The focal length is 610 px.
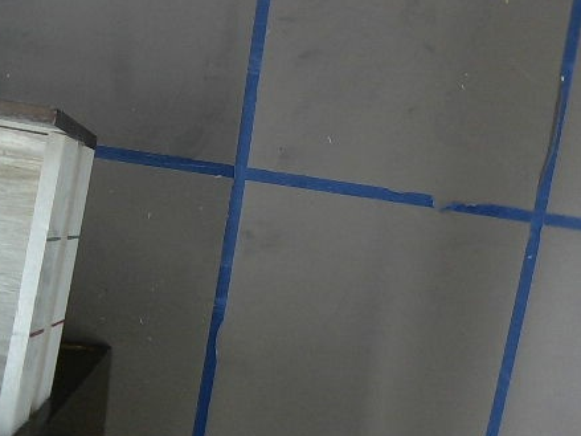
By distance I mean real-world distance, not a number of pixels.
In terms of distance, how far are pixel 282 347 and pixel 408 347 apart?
0.333 ft

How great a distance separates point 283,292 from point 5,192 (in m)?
0.223

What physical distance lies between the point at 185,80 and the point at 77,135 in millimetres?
152

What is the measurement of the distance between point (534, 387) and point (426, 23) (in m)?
0.303

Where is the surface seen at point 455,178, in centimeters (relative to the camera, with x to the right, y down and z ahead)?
(12.9, -3.1, 49.0)

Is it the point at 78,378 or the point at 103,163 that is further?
the point at 103,163

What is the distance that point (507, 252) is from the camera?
497 mm

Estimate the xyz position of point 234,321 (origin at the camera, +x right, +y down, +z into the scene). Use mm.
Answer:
(-45, 83, 491)

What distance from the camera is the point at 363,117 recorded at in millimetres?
483

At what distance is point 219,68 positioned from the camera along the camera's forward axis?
0.475 metres

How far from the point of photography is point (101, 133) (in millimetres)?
475

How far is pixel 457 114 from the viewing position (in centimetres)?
48.6

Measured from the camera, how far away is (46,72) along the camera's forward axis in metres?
0.469

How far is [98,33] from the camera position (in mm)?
469

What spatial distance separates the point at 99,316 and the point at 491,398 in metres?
0.325

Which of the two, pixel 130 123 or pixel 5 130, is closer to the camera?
pixel 5 130

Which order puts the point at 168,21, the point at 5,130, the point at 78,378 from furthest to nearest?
the point at 168,21 > the point at 78,378 > the point at 5,130

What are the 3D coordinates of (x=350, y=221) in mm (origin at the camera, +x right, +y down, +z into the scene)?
(47, 3, 489)

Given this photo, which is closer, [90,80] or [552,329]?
[90,80]

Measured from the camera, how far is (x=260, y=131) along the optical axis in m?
0.480

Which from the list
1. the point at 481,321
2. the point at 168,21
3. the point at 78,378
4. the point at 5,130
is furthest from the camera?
the point at 481,321

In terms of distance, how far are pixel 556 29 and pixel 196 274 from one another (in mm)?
335

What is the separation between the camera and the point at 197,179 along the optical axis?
0.481 m
